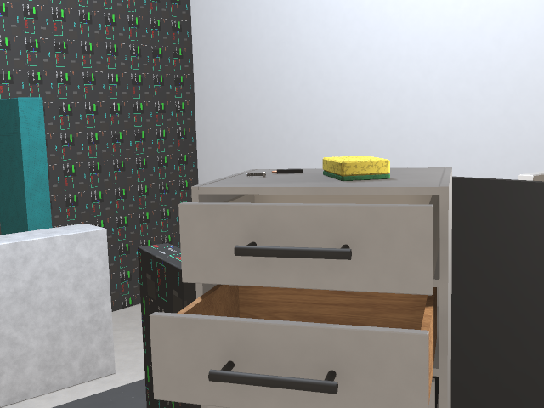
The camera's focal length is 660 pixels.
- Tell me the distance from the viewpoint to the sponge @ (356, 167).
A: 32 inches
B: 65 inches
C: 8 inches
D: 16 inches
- A: 32 inches
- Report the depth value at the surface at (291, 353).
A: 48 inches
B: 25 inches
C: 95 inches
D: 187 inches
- B: 25 inches
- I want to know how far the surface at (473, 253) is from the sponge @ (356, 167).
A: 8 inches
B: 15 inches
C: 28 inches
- C: 28 inches
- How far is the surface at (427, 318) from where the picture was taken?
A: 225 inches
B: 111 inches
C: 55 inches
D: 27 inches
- D: 27 inches
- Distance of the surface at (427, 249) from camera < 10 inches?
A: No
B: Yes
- A: No
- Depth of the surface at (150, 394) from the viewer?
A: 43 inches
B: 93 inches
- A: 43 inches
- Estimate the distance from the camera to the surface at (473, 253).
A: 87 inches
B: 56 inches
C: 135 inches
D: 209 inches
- B: 56 inches
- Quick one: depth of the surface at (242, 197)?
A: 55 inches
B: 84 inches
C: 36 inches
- C: 36 inches
